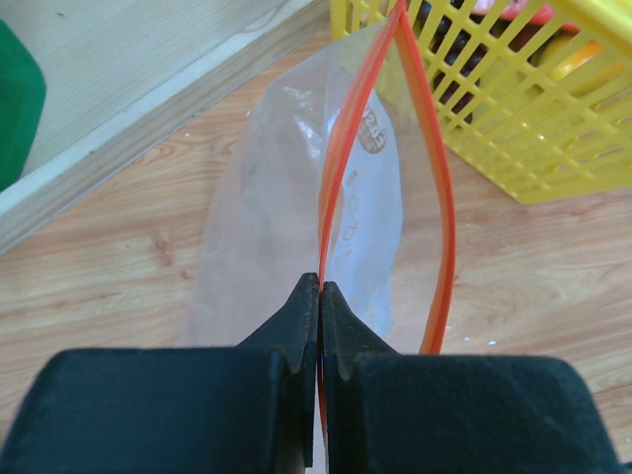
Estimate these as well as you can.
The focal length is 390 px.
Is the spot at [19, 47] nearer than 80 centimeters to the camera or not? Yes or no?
yes
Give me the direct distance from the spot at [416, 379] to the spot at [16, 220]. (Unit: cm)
40.1 centimeters
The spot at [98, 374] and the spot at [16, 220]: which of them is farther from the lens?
the spot at [16, 220]
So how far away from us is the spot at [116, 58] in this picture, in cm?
38.5 centimeters
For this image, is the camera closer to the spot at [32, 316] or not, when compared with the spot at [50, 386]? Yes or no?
no
